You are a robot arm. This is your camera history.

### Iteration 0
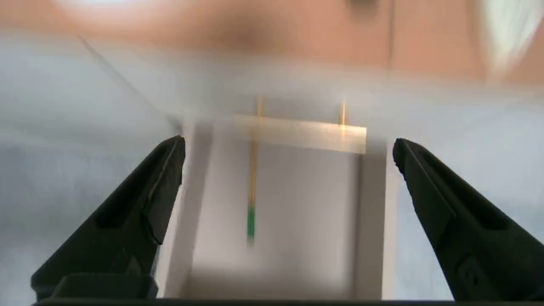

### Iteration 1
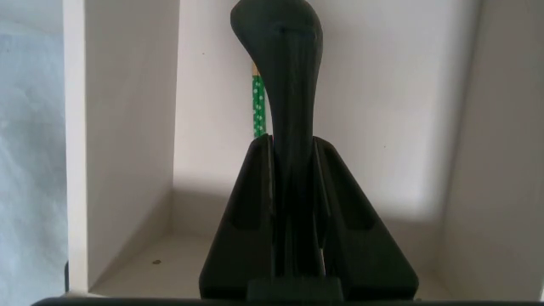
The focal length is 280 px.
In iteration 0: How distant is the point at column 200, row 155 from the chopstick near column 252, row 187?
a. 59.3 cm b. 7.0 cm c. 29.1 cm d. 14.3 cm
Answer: d.
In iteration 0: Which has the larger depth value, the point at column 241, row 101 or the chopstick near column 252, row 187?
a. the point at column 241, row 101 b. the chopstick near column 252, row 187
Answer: b.
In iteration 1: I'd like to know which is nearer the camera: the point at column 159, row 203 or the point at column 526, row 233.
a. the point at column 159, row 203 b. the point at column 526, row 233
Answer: b.
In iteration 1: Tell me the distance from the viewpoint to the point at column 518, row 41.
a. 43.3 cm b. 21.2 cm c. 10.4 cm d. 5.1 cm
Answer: b.
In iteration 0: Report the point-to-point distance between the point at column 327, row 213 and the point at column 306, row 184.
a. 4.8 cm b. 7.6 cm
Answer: b.
